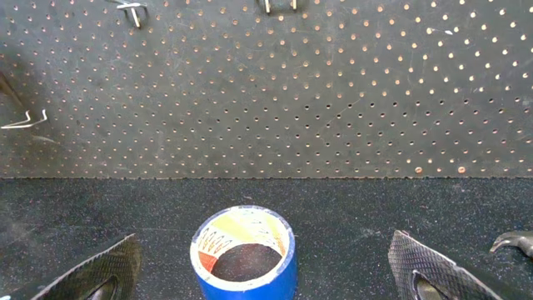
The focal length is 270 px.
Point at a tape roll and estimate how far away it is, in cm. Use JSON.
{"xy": [245, 225], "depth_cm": 27.6}
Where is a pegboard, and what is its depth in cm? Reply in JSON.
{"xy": [339, 87], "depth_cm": 32.4}
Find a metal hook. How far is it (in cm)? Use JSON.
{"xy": [17, 125], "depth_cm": 40.9}
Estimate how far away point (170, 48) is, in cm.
32.8
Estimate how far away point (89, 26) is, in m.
0.328
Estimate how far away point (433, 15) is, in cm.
28.0
